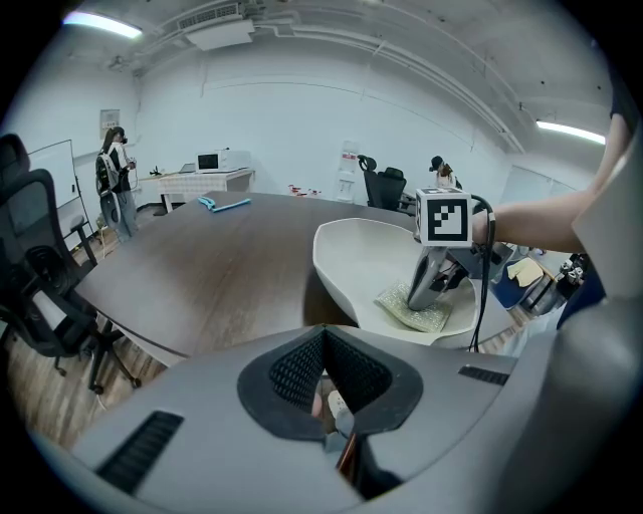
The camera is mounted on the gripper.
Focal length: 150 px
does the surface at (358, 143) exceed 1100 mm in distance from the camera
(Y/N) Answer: Y
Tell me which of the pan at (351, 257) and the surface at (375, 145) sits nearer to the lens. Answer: The pan at (351, 257), I think.
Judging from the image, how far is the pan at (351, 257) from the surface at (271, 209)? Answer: About 419 mm.
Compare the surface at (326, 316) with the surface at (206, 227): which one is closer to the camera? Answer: The surface at (326, 316) is closer.
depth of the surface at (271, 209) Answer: 599 mm or so.
